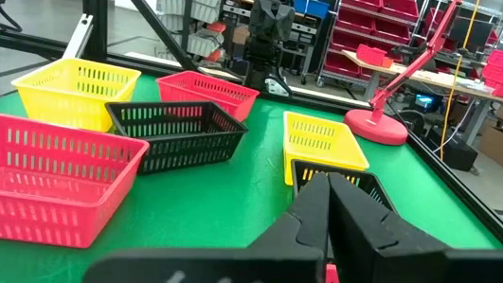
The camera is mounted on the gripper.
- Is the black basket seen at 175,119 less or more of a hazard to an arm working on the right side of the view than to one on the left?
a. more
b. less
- b. less
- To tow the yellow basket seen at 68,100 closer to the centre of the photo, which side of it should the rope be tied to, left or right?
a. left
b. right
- b. right
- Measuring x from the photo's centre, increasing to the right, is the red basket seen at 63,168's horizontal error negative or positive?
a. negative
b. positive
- a. negative
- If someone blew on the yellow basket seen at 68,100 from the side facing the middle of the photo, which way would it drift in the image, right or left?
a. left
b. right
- a. left
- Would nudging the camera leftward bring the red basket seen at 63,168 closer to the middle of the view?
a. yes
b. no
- a. yes
